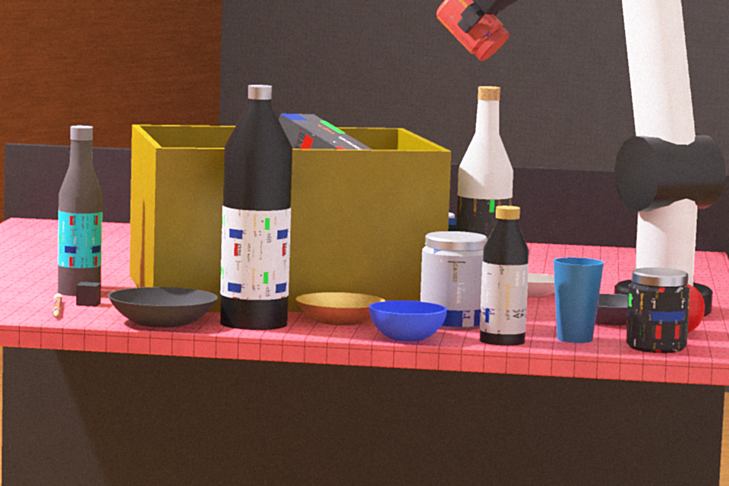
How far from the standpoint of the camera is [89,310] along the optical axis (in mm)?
3054

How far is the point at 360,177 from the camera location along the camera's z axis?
10.125 feet

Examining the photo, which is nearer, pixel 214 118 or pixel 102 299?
pixel 102 299

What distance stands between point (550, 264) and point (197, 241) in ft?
2.411

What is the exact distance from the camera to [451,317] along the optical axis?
299.4 centimetres

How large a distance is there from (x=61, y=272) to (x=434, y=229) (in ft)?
1.700

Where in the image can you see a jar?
[454,276]

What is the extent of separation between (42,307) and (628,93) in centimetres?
398.4

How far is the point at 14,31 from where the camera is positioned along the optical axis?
694.7 centimetres

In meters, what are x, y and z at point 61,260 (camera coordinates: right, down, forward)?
(-0.416, 0.023, 3.161)

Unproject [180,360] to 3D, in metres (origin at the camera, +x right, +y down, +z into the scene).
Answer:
(-0.312, 0.198, 3.889)

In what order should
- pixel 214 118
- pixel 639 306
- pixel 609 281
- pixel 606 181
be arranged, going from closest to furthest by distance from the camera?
pixel 639 306 < pixel 609 281 < pixel 606 181 < pixel 214 118

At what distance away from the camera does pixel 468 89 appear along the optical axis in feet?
23.501

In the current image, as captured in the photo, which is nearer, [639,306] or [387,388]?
[639,306]

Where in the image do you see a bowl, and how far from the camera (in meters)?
[337, 307], 3.079 meters

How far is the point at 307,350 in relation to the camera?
290.9 centimetres

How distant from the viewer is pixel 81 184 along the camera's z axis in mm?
3142

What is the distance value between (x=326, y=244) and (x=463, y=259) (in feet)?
0.691

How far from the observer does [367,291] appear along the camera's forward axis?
311.2 centimetres
